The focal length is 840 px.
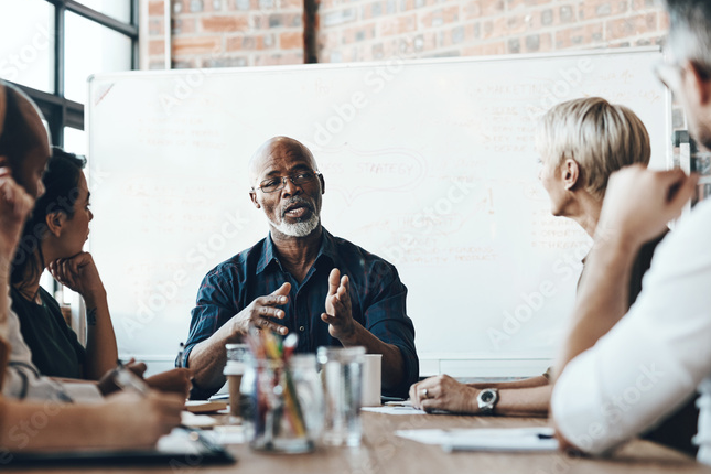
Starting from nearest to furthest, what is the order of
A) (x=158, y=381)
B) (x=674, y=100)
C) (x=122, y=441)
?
(x=122, y=441) < (x=158, y=381) < (x=674, y=100)

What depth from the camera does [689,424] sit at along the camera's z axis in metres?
1.40

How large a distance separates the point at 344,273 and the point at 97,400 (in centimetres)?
132

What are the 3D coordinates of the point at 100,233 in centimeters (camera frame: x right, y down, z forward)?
(-111, -2, 358)

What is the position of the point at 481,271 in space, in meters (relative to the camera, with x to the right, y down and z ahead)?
(0.51, 0.14, 3.49)

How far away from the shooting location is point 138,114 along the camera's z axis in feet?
11.8

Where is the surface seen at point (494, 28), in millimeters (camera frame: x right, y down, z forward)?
(608, -920, 3806)

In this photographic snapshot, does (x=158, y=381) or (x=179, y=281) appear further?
(x=179, y=281)

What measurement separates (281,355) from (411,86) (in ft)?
8.64

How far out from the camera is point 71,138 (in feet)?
12.8

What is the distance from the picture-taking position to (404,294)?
2.55 metres

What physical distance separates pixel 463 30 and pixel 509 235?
3.28ft

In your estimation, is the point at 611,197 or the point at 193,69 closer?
the point at 611,197

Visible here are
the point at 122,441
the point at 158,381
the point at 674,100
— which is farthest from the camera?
the point at 674,100

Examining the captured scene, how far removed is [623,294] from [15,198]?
925mm

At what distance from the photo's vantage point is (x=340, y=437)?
1205 mm

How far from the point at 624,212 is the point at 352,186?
239 centimetres

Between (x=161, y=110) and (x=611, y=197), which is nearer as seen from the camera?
(x=611, y=197)

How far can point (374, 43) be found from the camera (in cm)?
401

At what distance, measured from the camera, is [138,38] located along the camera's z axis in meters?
4.23

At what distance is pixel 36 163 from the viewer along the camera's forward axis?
155cm

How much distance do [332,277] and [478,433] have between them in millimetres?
745

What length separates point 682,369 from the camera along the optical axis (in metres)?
0.95
